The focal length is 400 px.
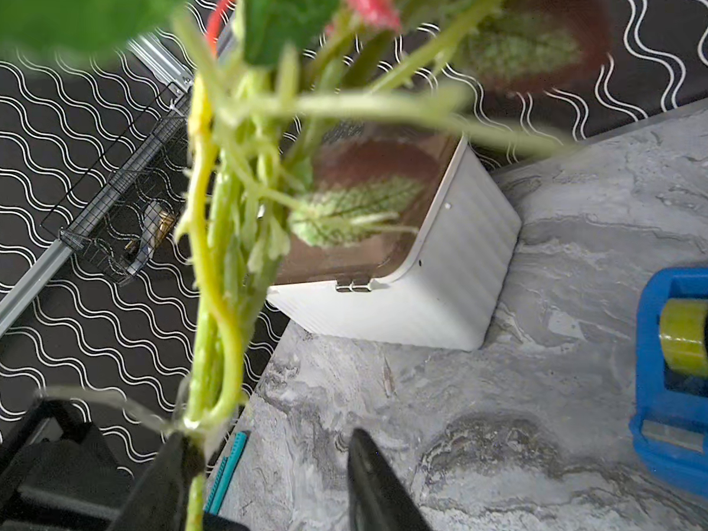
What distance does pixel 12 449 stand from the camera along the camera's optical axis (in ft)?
0.437

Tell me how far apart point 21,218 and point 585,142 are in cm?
79.1

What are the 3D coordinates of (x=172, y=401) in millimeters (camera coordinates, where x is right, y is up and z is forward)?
(-320, -224, 668)

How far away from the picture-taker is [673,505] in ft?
0.945

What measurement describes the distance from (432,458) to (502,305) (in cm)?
15.8

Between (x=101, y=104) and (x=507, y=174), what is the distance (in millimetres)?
676

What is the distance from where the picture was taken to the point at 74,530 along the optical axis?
0.115 m

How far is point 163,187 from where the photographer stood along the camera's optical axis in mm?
683

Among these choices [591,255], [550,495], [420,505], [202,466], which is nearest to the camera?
[202,466]

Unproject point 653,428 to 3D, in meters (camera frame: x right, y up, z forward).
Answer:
(0.164, -0.084, 0.275)

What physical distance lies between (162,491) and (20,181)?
0.697 meters

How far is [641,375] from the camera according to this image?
30.3 cm

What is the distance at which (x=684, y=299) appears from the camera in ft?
0.945

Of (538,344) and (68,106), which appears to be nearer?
(538,344)

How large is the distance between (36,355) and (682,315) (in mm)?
728

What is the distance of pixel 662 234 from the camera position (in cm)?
38.9

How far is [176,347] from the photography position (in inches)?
26.76

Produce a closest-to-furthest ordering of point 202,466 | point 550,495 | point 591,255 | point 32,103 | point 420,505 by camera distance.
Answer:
point 202,466, point 550,495, point 420,505, point 591,255, point 32,103

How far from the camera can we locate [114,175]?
61.7cm

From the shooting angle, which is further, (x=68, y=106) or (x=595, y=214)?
(x=68, y=106)

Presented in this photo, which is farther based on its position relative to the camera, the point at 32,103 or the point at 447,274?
the point at 32,103

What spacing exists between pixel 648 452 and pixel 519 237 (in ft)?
0.810

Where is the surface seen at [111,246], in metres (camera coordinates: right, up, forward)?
(-0.417, 0.030, 0.615)
